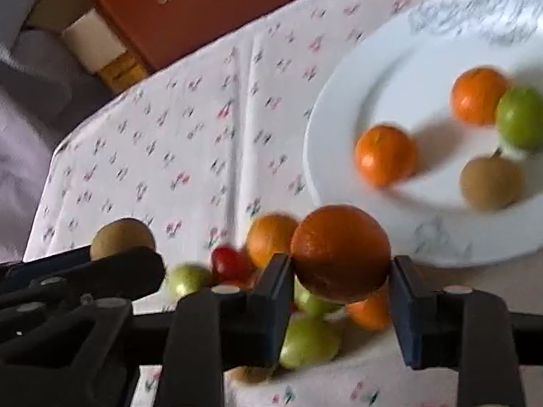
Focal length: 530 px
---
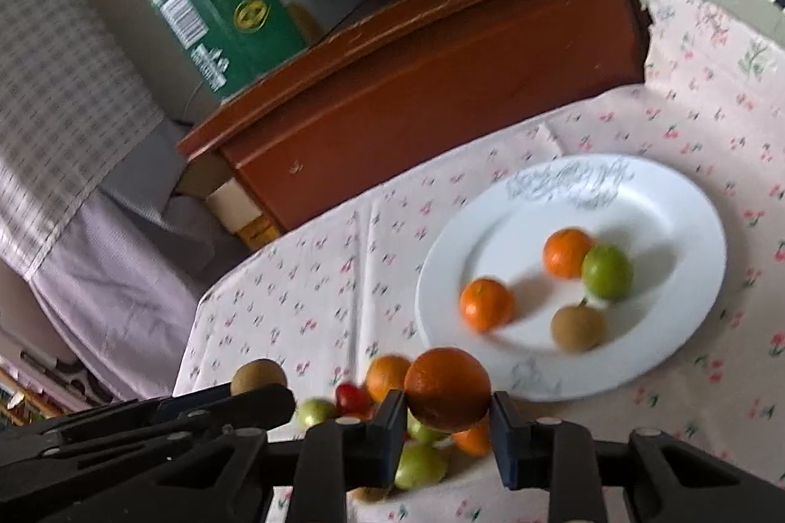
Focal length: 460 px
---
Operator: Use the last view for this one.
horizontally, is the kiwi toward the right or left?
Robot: Right.
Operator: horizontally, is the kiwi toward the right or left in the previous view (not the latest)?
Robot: Right.
